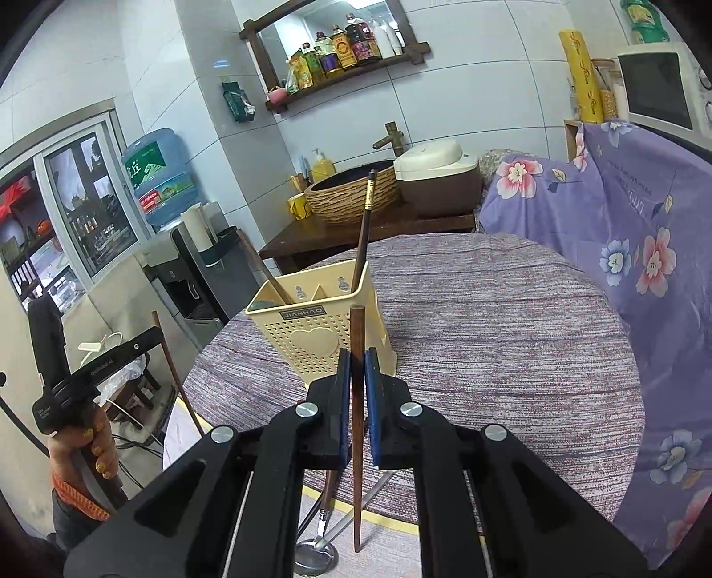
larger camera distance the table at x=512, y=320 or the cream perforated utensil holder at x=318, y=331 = The table
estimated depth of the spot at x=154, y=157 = 74.4 cm
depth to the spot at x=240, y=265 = 113.4 cm
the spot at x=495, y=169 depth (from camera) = 73.4 cm
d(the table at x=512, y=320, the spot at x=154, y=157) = 120.5 cm
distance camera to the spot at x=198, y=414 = 38.7 cm
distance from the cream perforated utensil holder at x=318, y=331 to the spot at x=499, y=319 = 25.8 cm
